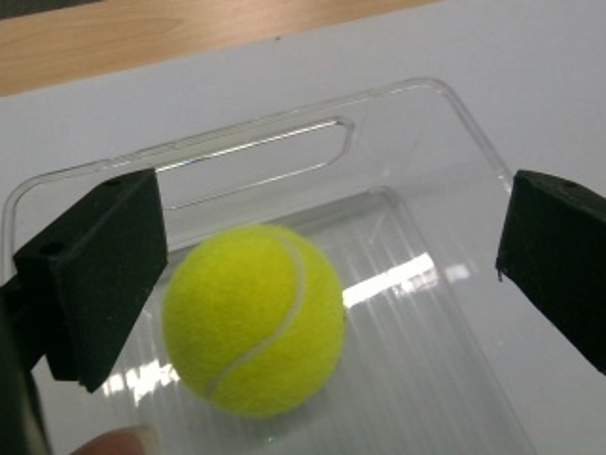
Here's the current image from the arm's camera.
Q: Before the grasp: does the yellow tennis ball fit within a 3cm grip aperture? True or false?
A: False
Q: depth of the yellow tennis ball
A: 12.2cm
